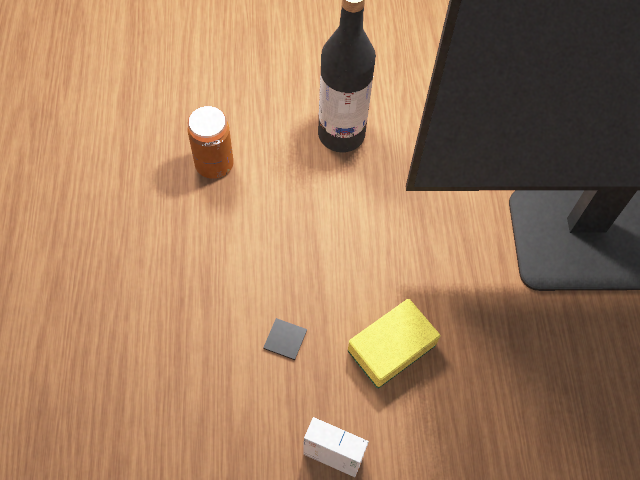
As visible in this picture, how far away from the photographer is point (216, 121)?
1.126 meters

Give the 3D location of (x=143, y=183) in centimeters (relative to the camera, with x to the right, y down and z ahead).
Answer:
(-27.0, -8.7, 120.7)

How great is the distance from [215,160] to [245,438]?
404 mm

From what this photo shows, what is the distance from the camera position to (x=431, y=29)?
1.365m

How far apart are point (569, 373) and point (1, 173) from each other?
0.888 m

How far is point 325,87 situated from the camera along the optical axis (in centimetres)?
112.3

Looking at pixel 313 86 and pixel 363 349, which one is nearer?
pixel 363 349

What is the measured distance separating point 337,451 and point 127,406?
29.9 cm

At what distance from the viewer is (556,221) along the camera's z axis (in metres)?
1.184

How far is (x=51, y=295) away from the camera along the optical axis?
44.01 inches

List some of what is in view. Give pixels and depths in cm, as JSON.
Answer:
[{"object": "jar", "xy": [210, 142], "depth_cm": 112.9}, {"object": "bottle", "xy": [346, 81], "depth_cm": 108.7}]

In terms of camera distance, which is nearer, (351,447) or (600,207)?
(351,447)

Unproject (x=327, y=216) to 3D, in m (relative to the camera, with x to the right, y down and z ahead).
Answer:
(0.011, -0.035, 1.189)

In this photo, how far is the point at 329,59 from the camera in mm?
1076

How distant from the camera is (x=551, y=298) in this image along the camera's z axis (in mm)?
1136

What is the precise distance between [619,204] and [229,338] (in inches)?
22.67

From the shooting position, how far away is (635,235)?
1176 millimetres

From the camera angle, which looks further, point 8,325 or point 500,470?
point 8,325
